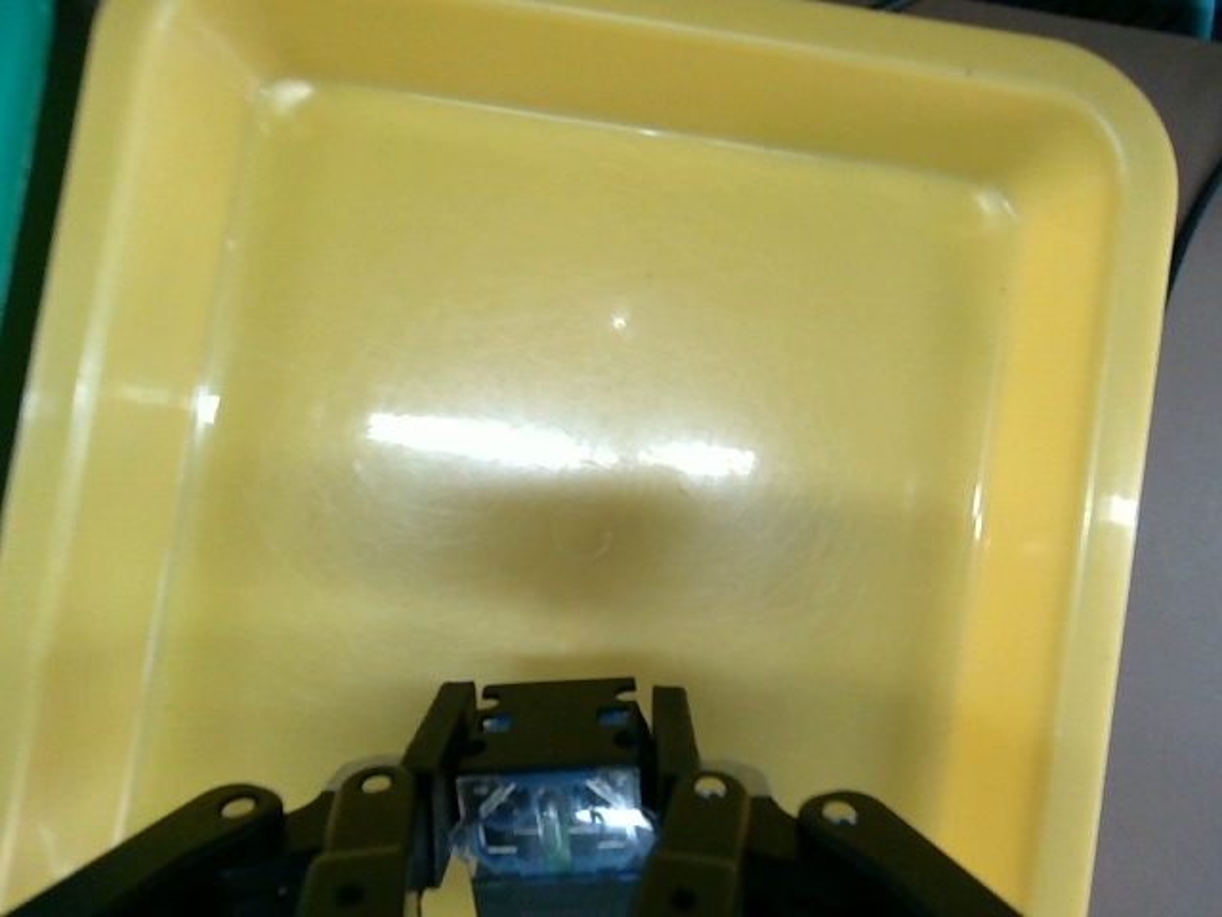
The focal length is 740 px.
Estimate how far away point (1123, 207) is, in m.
0.179
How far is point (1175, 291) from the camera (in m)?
0.208
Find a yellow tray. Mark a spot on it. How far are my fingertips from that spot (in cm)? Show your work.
Where the fingertips would meet: pixel (567, 730), depth ≈ 16.4 cm
Yellow tray: pixel (676, 342), depth ≈ 20.2 cm
Forward = object depth - fingertip depth = 20.2 - 16.4 = 3.8 cm
Right of the fingertips ≈ 2.7 cm
Down from the fingertips ≈ -9.2 cm
Straight-line distance = sqrt(forward^2 + right^2 + down^2) = sqrt(3.8^2 + 2.7^2 + (-9.2)^2) = 10.3 cm
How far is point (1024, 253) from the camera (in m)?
0.204
